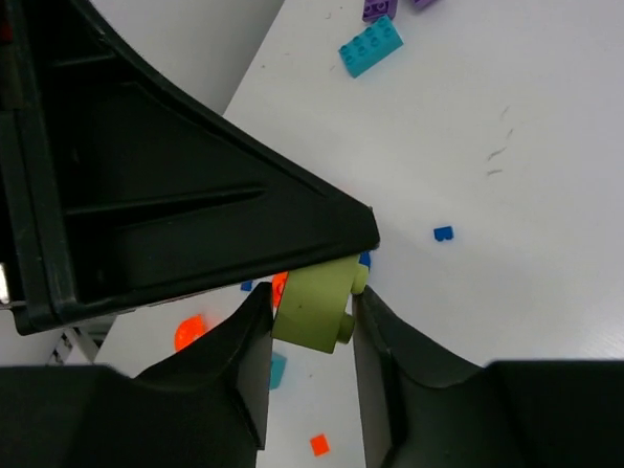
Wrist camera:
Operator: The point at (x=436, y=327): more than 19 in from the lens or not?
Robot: no
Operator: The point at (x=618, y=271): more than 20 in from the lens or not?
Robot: no
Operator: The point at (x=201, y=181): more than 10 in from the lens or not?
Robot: no
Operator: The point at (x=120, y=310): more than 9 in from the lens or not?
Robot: no
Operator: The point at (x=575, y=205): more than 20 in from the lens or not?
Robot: no
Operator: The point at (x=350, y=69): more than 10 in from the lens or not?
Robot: yes
